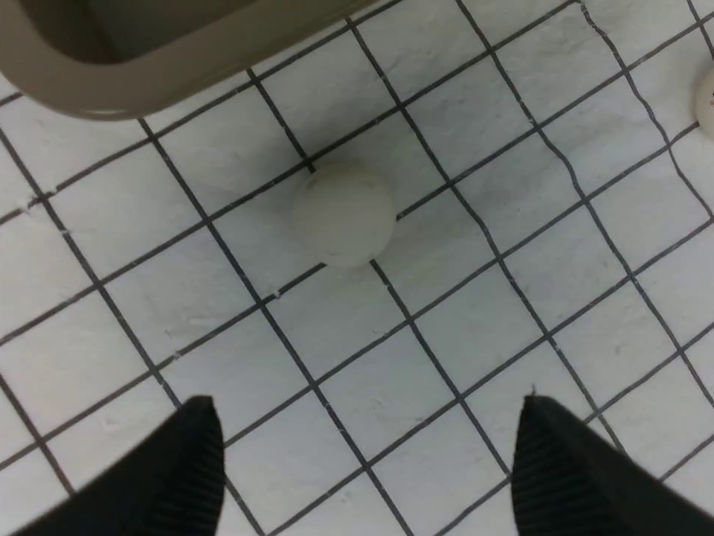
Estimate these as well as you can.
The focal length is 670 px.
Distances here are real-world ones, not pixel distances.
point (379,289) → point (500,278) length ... 0.05 meters
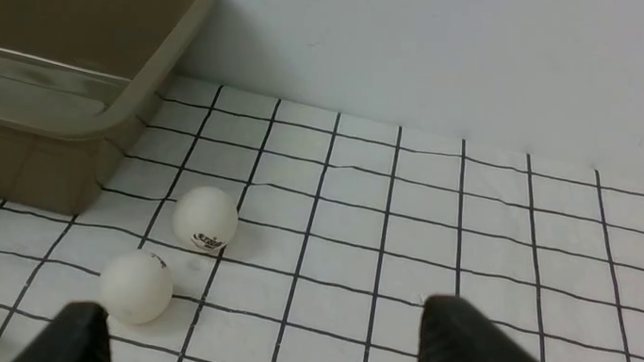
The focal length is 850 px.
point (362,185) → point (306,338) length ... 0.15 meters
